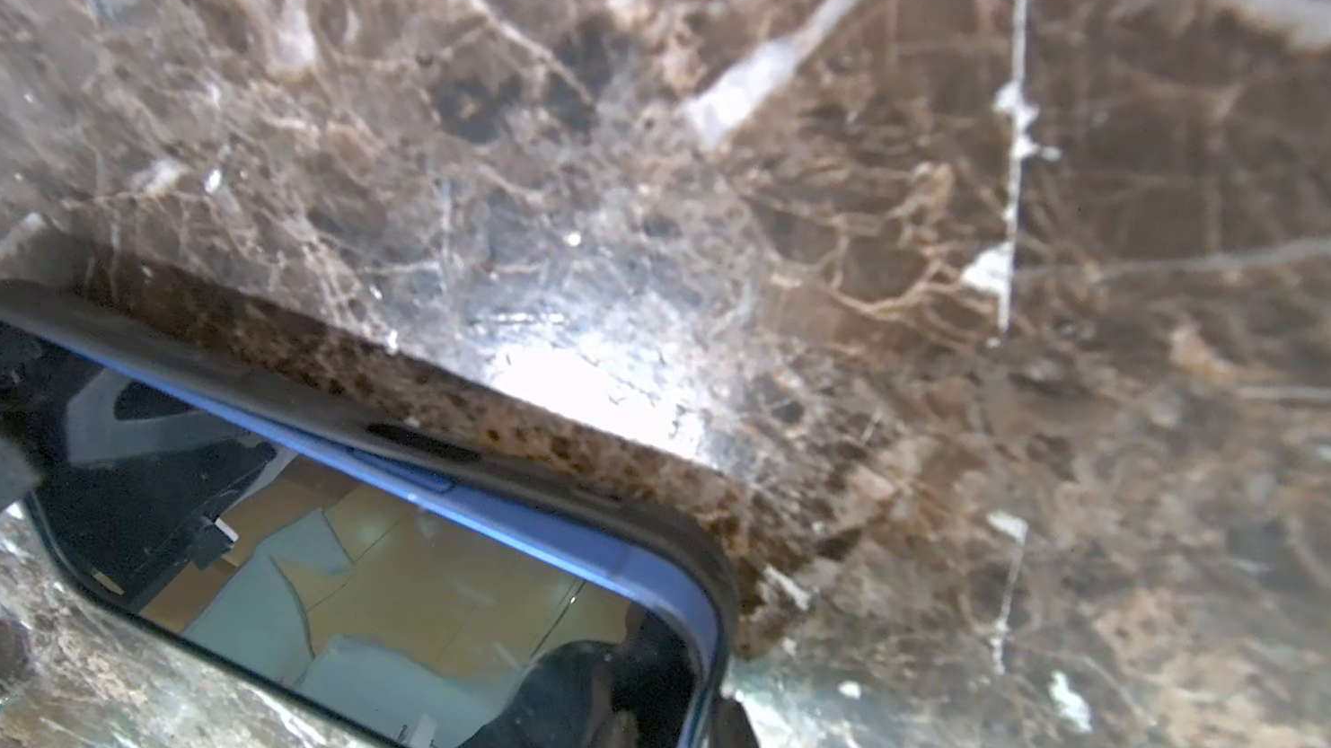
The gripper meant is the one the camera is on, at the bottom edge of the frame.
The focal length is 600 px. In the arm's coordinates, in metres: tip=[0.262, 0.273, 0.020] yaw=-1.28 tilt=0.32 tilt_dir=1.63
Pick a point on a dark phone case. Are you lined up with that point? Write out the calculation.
Dark phone case: pixel (332, 403)
Where the gripper would land: (669, 728)
Offset right in the picture ~ -0.058 m
Offset up in the picture ~ 0.044 m
Picture right, in the arm's axes = (cos(yaw), sin(yaw)) = (cos(-1.28), sin(-1.28)) = (0.287, -0.958)
Picture up, in the arm's axes = (-sin(yaw), cos(yaw)) = (0.958, 0.287)
Move = offset right * picture right + offset up * picture up = -0.058 * (0.287, -0.958) + 0.044 * (0.958, 0.287) = (0.026, 0.068) m
Target = tip + move = (0.262, 0.273) + (0.026, 0.068) = (0.288, 0.341) m
Distance to move = sqrt(0.026**2 + 0.068**2) = 0.073 m
Lined up (within 0.02 m)? 0.073 >= 0.02, so no
